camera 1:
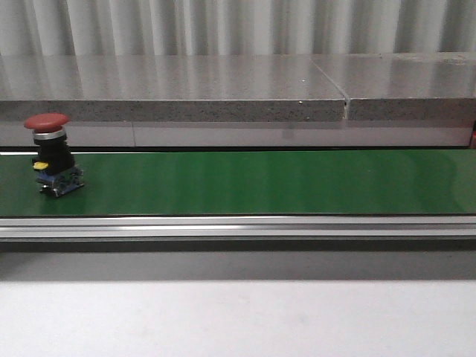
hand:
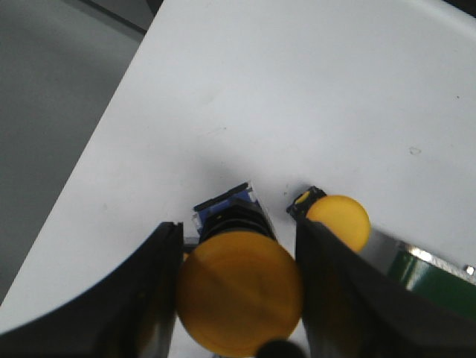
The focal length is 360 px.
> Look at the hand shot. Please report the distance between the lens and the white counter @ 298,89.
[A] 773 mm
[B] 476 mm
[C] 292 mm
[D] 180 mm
[C] 292 mm
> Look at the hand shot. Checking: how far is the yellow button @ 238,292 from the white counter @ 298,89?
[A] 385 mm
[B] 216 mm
[B] 216 mm
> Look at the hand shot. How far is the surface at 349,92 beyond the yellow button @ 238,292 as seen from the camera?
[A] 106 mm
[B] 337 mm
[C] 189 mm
[C] 189 mm
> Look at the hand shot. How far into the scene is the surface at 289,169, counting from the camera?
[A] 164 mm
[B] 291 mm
[B] 291 mm
